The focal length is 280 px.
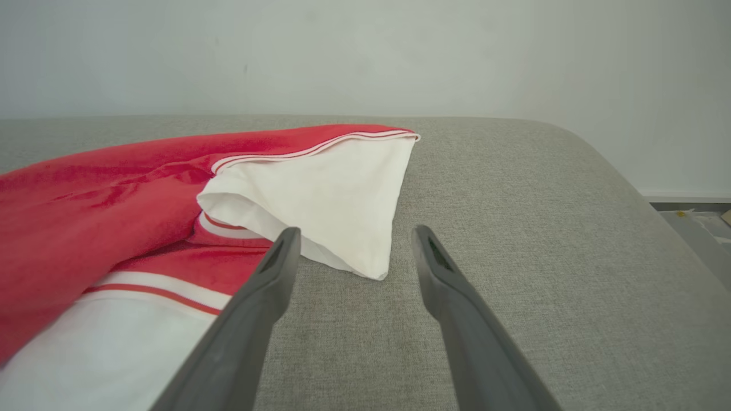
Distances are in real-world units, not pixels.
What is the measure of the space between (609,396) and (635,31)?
0.564 m

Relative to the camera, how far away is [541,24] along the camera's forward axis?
40.9cm

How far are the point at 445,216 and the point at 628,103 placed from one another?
21.81 inches

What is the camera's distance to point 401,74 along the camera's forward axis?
454 millimetres

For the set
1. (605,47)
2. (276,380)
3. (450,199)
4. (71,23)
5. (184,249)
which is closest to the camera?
(276,380)

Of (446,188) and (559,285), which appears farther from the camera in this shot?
(446,188)

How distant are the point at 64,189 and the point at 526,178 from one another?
1.237 feet

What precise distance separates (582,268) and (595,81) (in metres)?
0.454

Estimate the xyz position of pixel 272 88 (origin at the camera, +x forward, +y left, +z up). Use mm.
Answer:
(461, 155, 229)

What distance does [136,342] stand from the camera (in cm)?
14.9

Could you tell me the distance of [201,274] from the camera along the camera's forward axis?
6.59 inches

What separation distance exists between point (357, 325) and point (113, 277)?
14.5 centimetres

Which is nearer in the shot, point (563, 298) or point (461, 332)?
point (461, 332)

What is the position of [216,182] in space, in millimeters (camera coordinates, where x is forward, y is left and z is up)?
(161, 87, 26)

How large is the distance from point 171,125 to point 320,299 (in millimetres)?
272

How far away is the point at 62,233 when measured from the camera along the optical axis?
0.150 m

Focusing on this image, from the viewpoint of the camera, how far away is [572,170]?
0.992 ft

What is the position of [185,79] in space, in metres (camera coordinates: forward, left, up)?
(0.440, 0.289, 0.237)

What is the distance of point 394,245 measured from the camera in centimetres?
20.7

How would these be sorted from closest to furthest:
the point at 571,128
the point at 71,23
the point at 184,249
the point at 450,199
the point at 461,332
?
the point at 461,332 → the point at 184,249 → the point at 450,199 → the point at 71,23 → the point at 571,128

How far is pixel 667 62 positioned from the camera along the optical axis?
17.68 inches

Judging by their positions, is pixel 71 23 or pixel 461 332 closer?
pixel 461 332

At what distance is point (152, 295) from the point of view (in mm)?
157
